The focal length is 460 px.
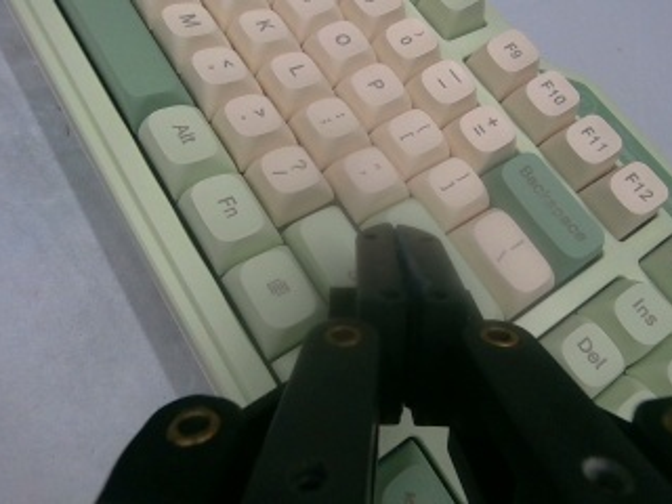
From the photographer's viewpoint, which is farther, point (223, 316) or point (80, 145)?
point (80, 145)

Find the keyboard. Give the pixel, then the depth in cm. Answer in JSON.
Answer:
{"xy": [351, 116], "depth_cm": 12.7}

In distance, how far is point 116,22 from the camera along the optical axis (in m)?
0.129

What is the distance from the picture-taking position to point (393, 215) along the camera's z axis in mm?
118

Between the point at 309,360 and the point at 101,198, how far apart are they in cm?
9.9

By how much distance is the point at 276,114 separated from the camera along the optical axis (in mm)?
123

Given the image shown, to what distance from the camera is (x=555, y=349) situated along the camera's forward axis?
0.358 feet

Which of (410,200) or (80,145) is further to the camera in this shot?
(80,145)

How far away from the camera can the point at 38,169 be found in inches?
5.35

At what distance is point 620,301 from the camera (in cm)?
11.3

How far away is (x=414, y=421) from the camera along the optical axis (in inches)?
3.20

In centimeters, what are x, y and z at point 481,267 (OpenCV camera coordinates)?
(3.8, 0.4, 11.6)

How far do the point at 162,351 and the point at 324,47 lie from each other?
98 millimetres

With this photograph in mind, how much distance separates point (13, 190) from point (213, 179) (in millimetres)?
64

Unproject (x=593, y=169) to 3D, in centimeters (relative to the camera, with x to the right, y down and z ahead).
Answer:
(7.5, -2.4, 12.9)

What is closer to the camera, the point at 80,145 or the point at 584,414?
the point at 584,414

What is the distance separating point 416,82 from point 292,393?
0.106 metres

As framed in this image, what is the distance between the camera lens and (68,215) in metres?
0.132
